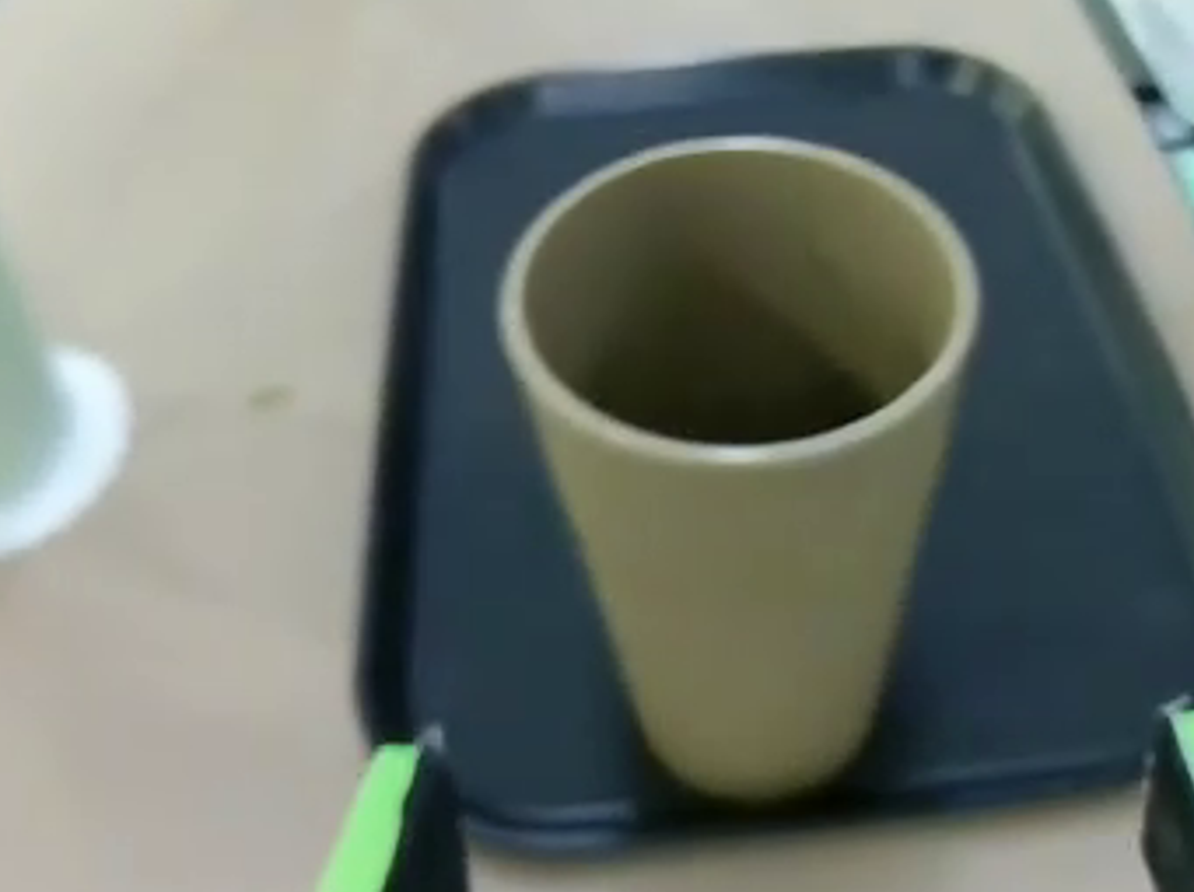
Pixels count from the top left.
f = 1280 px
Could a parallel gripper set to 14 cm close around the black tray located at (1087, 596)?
No
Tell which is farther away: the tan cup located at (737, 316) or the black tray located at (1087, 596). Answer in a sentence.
The black tray sits farther back.
